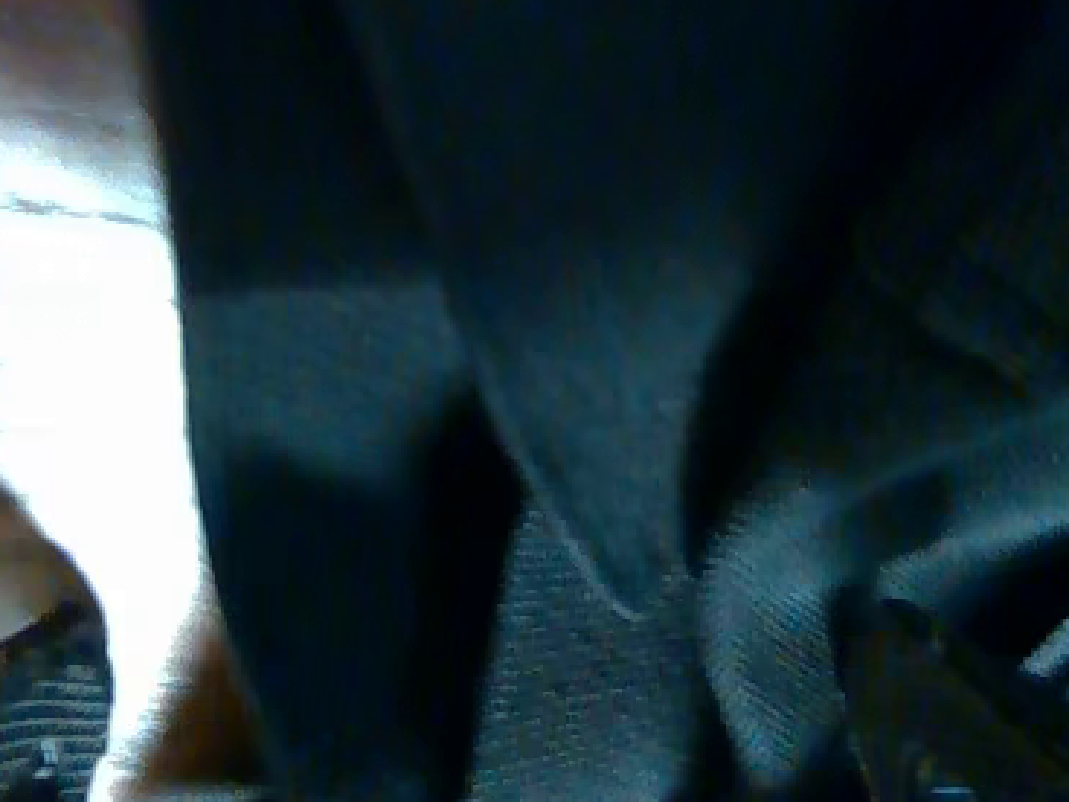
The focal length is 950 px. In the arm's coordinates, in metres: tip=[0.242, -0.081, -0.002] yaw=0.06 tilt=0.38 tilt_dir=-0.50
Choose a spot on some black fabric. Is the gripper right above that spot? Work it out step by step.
Black fabric: pixel (779, 143)
Where the gripper would land: (472, 652)
Error right in the picture ~ 0.025 m
Error up in the picture ~ 0.052 m
Picture right, in the arm's axes = (cos(yaw), sin(yaw)) = (cos(0.06), sin(0.06)) = (0.998, 0.060)
Picture up, in the arm's axes = (-sin(yaw), cos(yaw)) = (-0.060, 0.998)
Move = error right * picture right + error up * picture up = 0.025 * (0.998, 0.060) + 0.052 * (-0.060, 0.998) = (0.022, 0.053) m
Goal = tip + move = (0.242, -0.081) + (0.022, 0.053) = (0.264, -0.028) m
Distance to move = sqrt(0.022**2 + 0.053**2) = 0.057 m
Lined up (within 0.02 m)? 0.057 >= 0.02, so no
